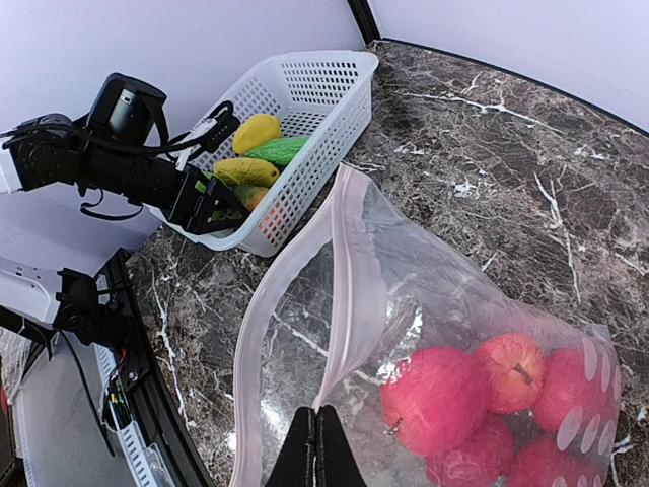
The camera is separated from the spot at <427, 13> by 0.52 metres.
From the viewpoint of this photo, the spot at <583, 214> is 0.31 metres away.
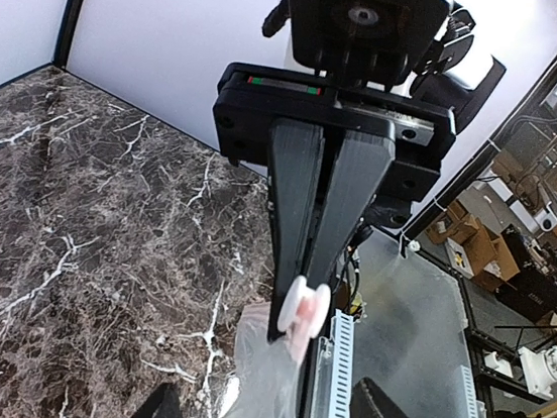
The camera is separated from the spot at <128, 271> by 0.43 metres.
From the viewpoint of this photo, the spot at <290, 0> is 0.07 metres away.
